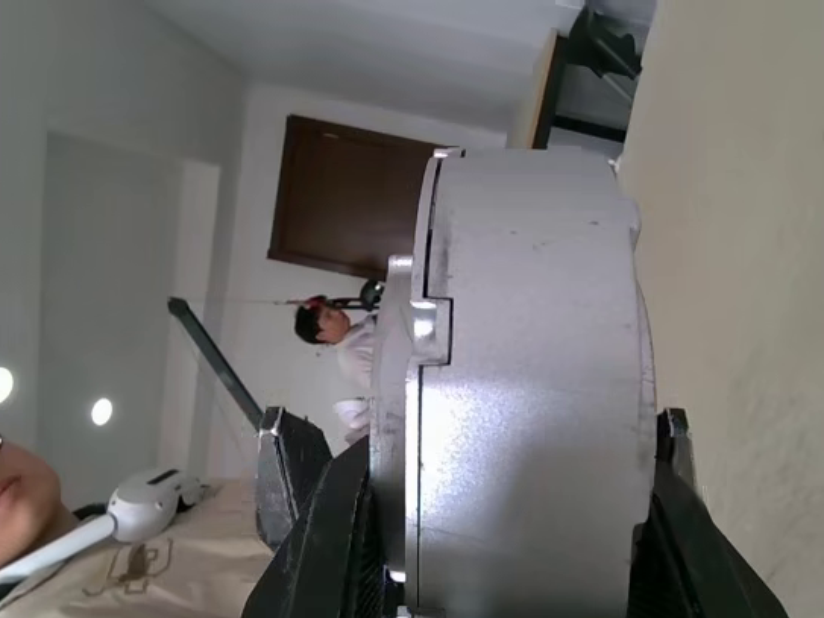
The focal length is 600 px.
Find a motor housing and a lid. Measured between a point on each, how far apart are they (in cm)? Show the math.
Motor housing: pixel (536, 412), depth ~ 6.9 cm
Lid: pixel (399, 441), depth ~ 7.8 cm
Difference in the image plane ~ 1.7 cm
Depth difference = 7.8 - 6.9 = 0.9 cm
Distance = sqrt(difference in the image plane**2 + depth difference**2) = sqrt(1.7**2 + 0.9**2) = 1.9 cm
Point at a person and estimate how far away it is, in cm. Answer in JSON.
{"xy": [43, 606], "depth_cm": 59.5}
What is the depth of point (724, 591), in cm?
6.6
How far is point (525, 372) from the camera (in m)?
0.070
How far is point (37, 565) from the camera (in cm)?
63.8
